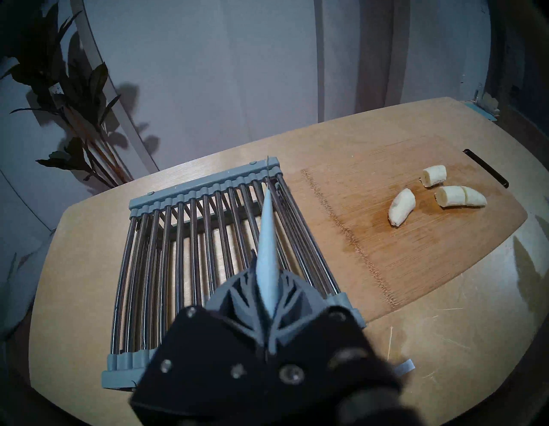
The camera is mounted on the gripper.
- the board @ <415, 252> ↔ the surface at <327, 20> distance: 1687 mm
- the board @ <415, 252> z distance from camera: 240 mm
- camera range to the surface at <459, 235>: 243 mm
